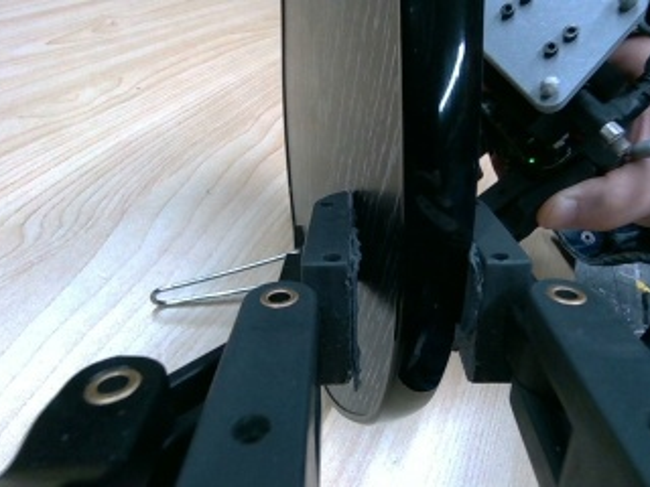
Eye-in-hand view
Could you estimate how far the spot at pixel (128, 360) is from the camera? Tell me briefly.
6.8 cm or so.

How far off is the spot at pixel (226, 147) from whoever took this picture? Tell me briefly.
30.6 cm or so.

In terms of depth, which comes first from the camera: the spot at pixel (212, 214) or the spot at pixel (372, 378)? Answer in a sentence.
The closer one is the spot at pixel (372, 378).

